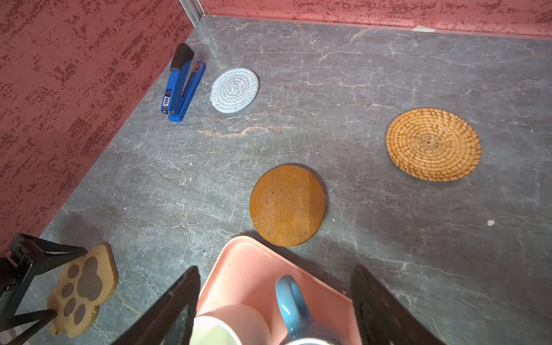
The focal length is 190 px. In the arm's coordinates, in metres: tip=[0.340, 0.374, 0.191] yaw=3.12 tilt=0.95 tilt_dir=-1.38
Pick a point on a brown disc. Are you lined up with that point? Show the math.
Brown disc: pixel (288, 199)
Spot straight below the gripper: (308, 271)
Offset right in the image ≈ -0.022 m
Offset up in the image ≈ 0.087 m
Image right, in the arm's axes = (cos(yaw), sin(yaw)) = (cos(3.12), sin(3.12)) = (-1.000, 0.022)
Image up, in the arm's axes = (-sin(yaw), cos(yaw)) = (-0.022, -1.000)
Move = offset right × image right + offset up × image up = -0.022 × (-1.000, 0.022) + 0.087 × (-0.022, -1.000) = (0.020, -0.087) m
Goal = tip + move = (0.340, 0.374) + (0.020, -0.087) = (0.360, 0.287) m
Length of the move = √(0.020² + (-0.087)²) = 0.089 m
Lined up (within 0.02 m)? 0.089 ≥ 0.02, so no
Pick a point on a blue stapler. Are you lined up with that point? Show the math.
Blue stapler: pixel (177, 98)
Spot straight below the gripper: (308, 271)
Offset right in the image ≈ -0.238 m
Offset up in the image ≈ 0.297 m
Image right, in the arm's axes = (cos(yaw), sin(yaw)) = (cos(3.12), sin(3.12)) = (-1.000, 0.022)
Image up, in the arm's axes = (-sin(yaw), cos(yaw)) = (-0.022, -1.000)
Move = offset right × image right + offset up × image up = -0.238 × (-1.000, 0.022) + 0.297 × (-0.022, -1.000) = (0.231, -0.302) m
Goal = tip + move = (0.340, 0.374) + (0.231, -0.302) = (0.571, 0.072) m
Length of the move = √(0.231² + (-0.302)²) = 0.380 m
Lined up (within 0.02 m)? 0.380 ≥ 0.02, so no
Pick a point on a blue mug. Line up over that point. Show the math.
Blue mug: pixel (307, 331)
Spot straight below the gripper: (308, 271)
Offset right in the image ≈ 0.005 m
Offset up in the image ≈ -0.037 m
Image right, in the arm's axes = (cos(yaw), sin(yaw)) = (cos(3.12), sin(3.12)) = (-1.000, 0.022)
Image up, in the arm's axes = (-sin(yaw), cos(yaw)) = (-0.022, -1.000)
Move = offset right × image right + offset up × image up = 0.005 × (-1.000, 0.022) + (-0.037) × (-0.022, -1.000) = (-0.004, 0.037) m
Goal = tip + move = (0.340, 0.374) + (-0.004, 0.037) = (0.336, 0.411) m
Length of the move = √((-0.004)² + 0.037²) = 0.037 m
Lined up before moving (within 0.02 m)? 0.037 ≥ 0.02, so no
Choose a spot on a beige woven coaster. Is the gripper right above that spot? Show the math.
Beige woven coaster: pixel (434, 146)
Spot straight below the gripper: (308, 271)
Offset right in the image ≈ 0.178 m
Offset up in the image ≈ 0.140 m
Image right, in the arm's axes = (cos(yaw), sin(yaw)) = (cos(3.12), sin(3.12)) = (-1.000, 0.022)
Image up, in the arm's axes = (-sin(yaw), cos(yaw)) = (-0.022, -1.000)
Move = offset right × image right + offset up × image up = 0.178 × (-1.000, 0.022) + 0.140 × (-0.022, -1.000) = (-0.181, -0.136) m
Goal = tip + move = (0.340, 0.374) + (-0.181, -0.136) = (0.159, 0.238) m
Length of the move = √((-0.181)² + (-0.136)²) = 0.226 m
Lined up (within 0.02 m)? 0.226 ≥ 0.02, so no
